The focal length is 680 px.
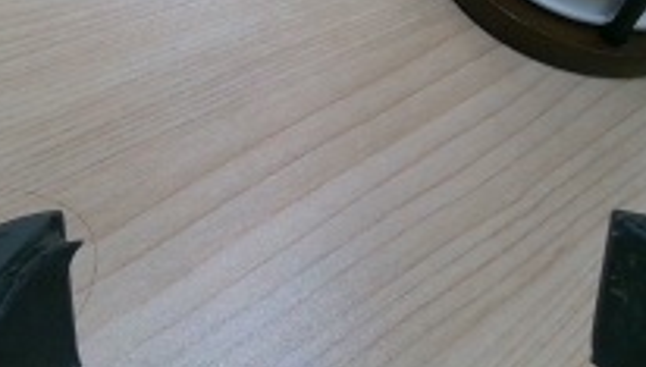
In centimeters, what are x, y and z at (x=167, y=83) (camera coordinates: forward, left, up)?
(20.3, 4.7, 3.0)

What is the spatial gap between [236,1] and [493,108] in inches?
3.55

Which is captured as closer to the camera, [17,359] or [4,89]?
[17,359]

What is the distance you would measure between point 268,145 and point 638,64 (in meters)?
0.127

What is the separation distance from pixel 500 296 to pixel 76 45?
0.470 ft

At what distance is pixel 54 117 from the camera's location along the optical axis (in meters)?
0.188

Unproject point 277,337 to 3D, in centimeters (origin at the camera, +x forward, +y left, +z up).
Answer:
(16.4, 1.1, -3.7)

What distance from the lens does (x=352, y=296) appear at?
0.174 meters

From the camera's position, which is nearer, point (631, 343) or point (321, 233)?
point (631, 343)

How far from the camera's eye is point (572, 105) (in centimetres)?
22.6

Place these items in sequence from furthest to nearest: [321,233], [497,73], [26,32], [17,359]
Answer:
[497,73] > [26,32] > [321,233] > [17,359]

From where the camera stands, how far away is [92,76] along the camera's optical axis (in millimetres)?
199

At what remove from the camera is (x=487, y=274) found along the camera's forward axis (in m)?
0.185

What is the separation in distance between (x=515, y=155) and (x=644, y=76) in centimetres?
6.4

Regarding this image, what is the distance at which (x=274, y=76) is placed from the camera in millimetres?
211

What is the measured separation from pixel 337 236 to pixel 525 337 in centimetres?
5.4

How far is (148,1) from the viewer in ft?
0.723

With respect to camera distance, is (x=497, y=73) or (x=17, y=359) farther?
(x=497, y=73)

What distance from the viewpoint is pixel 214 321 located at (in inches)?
6.43

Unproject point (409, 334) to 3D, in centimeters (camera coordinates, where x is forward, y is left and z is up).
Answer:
(17.1, -2.1, -3.8)

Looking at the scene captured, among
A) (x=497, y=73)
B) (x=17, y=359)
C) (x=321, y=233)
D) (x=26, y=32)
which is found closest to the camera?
(x=17, y=359)

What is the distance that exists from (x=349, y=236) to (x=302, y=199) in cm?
1.7

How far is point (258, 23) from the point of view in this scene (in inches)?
8.79
